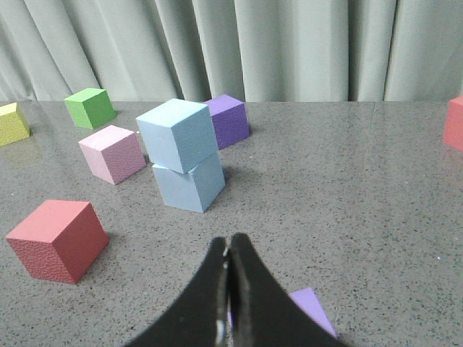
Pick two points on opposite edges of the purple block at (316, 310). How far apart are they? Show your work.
Physical size ~ 3.6 cm
Edges: (299, 290), (336, 333)
Size in pixels = sqrt((336 - 299)**2 + (333 - 290)**2) = 57 px
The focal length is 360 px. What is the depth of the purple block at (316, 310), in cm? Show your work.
Depth = focal length * physical size / size in pixels = 360 * 3.6 / 57 = 22.7 cm
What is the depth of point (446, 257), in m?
0.323
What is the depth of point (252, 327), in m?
0.067
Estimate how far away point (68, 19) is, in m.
0.772
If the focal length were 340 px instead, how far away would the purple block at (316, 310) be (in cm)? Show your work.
Depth = focal length * physical size / size in pixels = 340 * 3.6 / 57 = 21.5 cm
